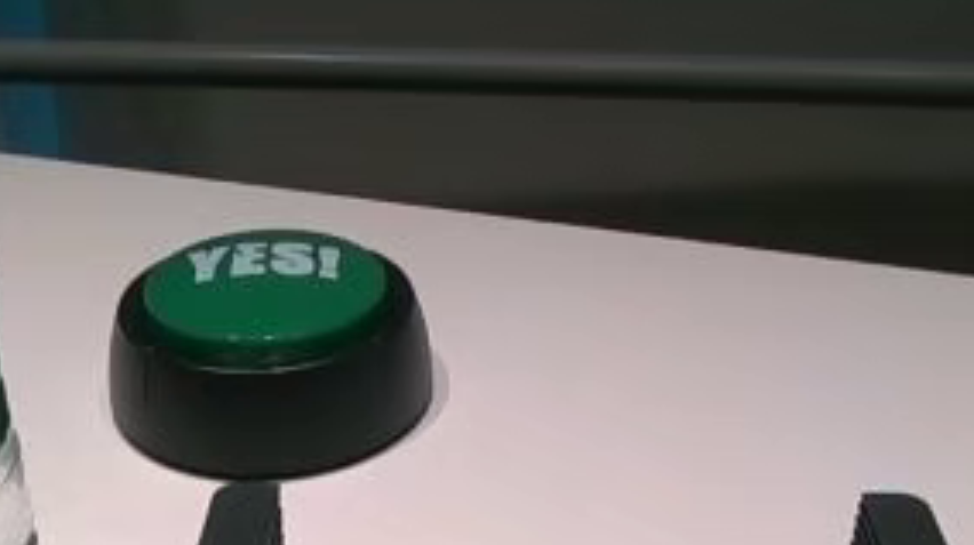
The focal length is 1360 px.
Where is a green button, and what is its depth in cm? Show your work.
Location: (252, 296)
Edges: (145, 296), (382, 296)
Span in pixels = 382 − 145 = 237 px
True span ≈ 6.2 cm
Distance from the camera = focal length × true span / span in pixels = 1360 × 6.2 / 237 = 35.6 cm
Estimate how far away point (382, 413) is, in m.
0.352
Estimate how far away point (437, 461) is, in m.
0.353
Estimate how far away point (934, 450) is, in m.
0.353
